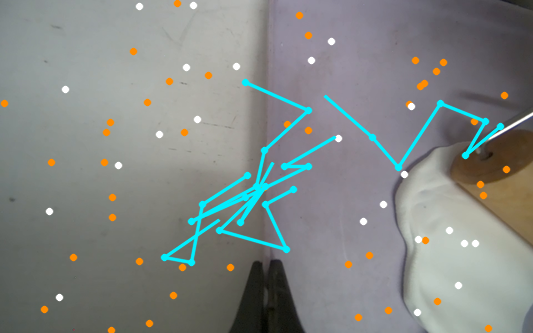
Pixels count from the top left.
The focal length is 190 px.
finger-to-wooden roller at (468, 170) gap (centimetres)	13.2
